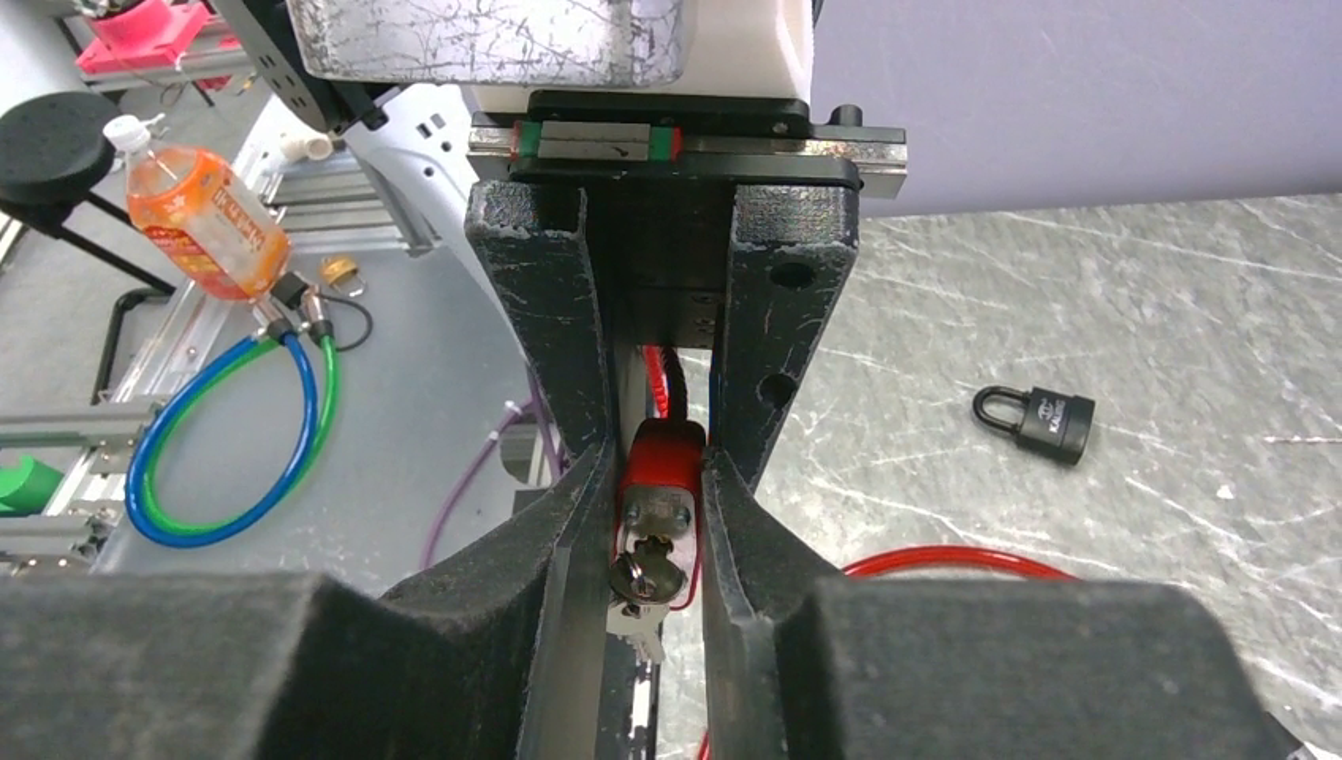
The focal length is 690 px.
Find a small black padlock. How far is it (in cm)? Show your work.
Pixel: (1050, 431)
Opposite edges: (1023, 447), (1038, 389)
Span in the image = sqrt((1038 - 1023)**2 + (447 - 389)**2) = 60 px
True span ~ 5.1 cm
Depth = focal length * true span / span in the image = 690 * 5.1 / 60 = 58.6 cm
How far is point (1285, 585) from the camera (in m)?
0.483
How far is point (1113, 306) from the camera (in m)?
0.635
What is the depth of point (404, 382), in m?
0.675
